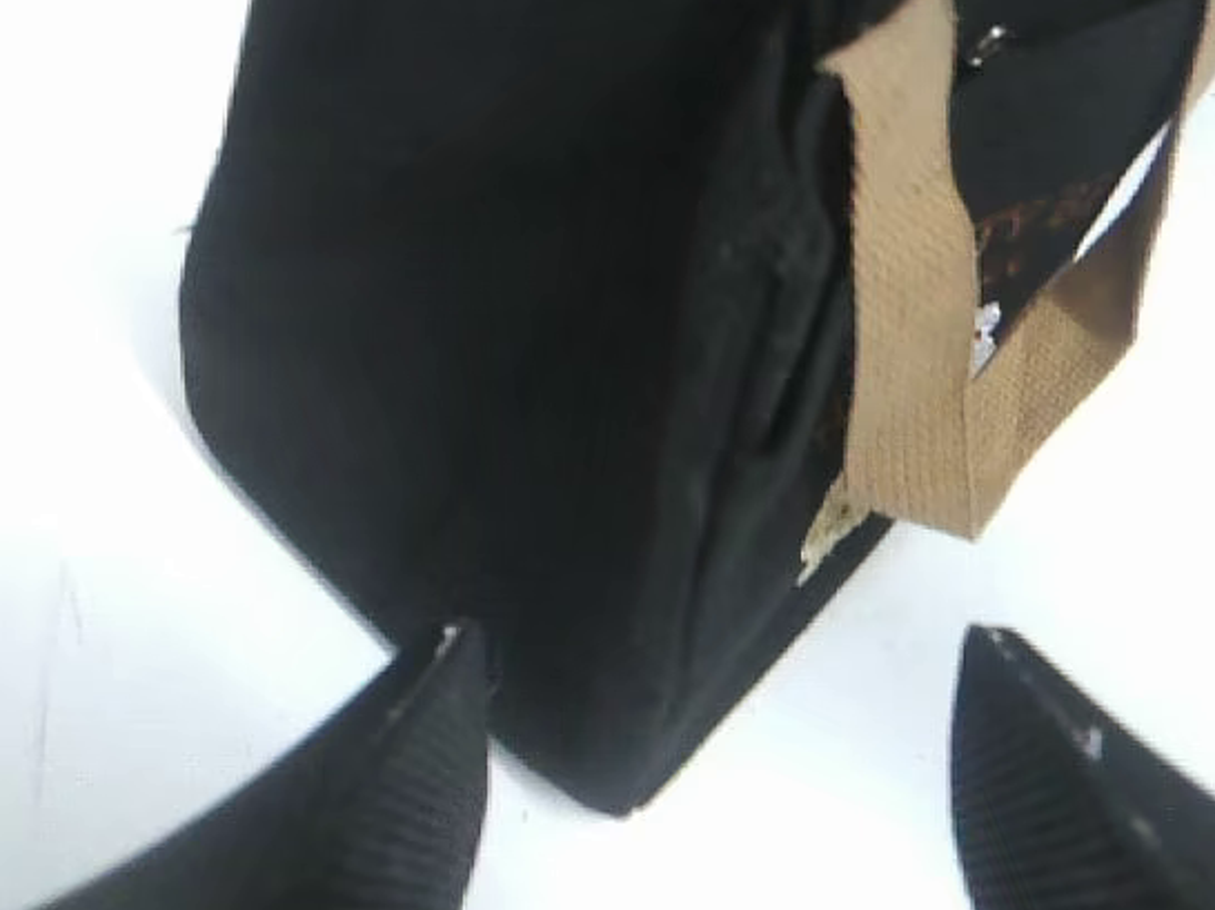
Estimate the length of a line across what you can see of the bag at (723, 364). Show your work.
Real span ≈ 23.9 cm
Opposite edges: (185, 364), (1109, 364)
Span in the image = 1109 − 185 = 924 px
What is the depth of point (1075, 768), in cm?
8.6
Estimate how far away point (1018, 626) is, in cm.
31.9
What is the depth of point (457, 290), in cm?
20.2
